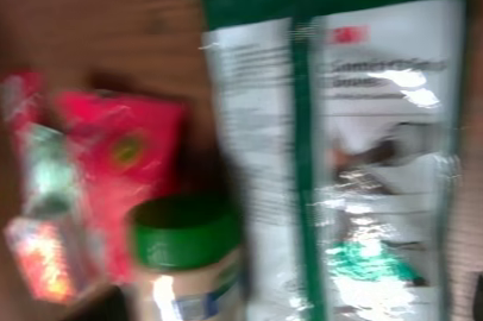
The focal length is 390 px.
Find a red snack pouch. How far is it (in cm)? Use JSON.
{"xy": [124, 131], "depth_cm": 26.3}
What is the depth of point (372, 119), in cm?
17.9
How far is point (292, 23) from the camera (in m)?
0.192
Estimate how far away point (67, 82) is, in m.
0.316
